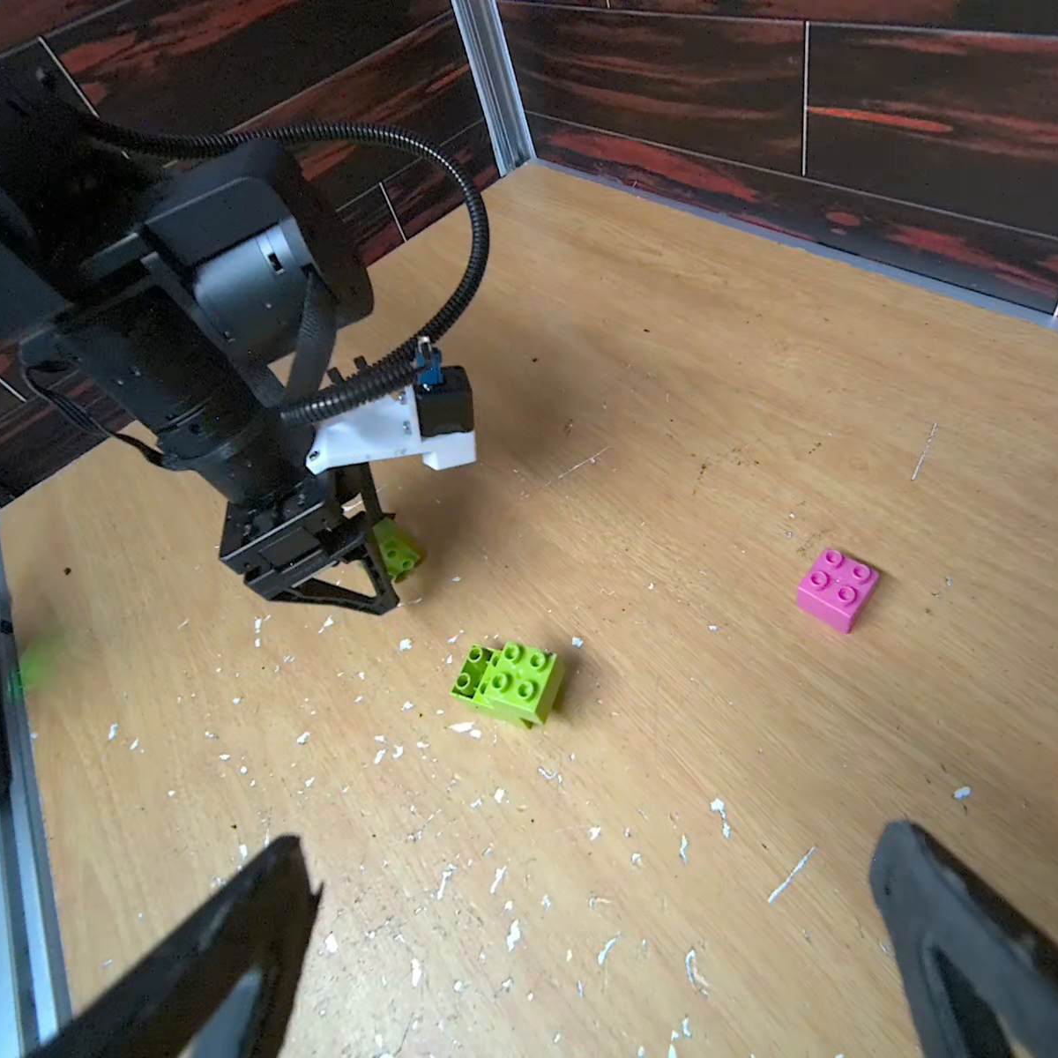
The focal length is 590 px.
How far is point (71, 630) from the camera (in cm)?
47.3
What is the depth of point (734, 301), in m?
0.525
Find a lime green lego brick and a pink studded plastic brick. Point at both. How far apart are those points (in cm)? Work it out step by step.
Lime green lego brick: at (405, 556), depth: about 41.3 cm
Pink studded plastic brick: at (833, 589), depth: about 32.5 cm
Offset in the image plane: about 26.1 cm
Depth offset = 41.3 - 32.5 = 8.8 cm
Total distance = sqrt(offset in the image plane^2 + depth offset^2) = sqrt(26.1^2 + 8.8^2) = 27.5 cm
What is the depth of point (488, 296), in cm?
61.8
